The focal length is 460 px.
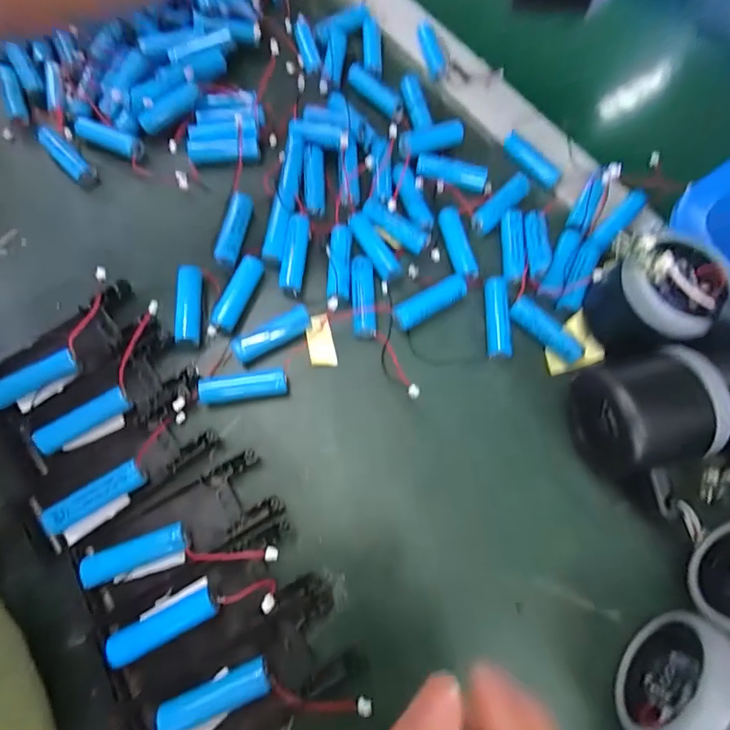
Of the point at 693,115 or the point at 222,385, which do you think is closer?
the point at 222,385

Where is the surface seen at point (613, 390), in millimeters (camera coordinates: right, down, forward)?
(124, 13, 229)

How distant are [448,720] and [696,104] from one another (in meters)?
0.846

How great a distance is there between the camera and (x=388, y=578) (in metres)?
0.260

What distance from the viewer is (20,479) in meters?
0.251

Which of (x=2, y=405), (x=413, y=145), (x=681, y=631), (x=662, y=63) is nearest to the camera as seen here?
(x=681, y=631)

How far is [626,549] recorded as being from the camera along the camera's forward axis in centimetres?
24.6

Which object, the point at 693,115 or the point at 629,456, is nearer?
the point at 629,456

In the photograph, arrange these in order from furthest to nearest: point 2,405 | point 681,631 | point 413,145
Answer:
point 413,145 → point 2,405 → point 681,631

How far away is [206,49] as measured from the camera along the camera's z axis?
1.116 feet

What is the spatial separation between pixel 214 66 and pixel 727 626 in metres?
0.450

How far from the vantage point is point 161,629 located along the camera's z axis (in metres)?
0.214

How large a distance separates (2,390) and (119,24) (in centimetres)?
28.3

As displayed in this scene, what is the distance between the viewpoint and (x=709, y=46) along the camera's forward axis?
1.926ft

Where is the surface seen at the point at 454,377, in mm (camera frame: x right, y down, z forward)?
(54, 8, 279)

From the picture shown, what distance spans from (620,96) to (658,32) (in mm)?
104

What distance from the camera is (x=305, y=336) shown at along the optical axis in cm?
27.8

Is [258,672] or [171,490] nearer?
[258,672]

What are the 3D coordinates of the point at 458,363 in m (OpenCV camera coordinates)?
(0.057, -0.001, 0.280)

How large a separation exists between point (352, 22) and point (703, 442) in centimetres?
38.9

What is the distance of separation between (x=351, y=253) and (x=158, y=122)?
178 mm

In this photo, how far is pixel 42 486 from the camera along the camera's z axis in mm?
251

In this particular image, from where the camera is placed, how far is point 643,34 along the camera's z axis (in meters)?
0.583
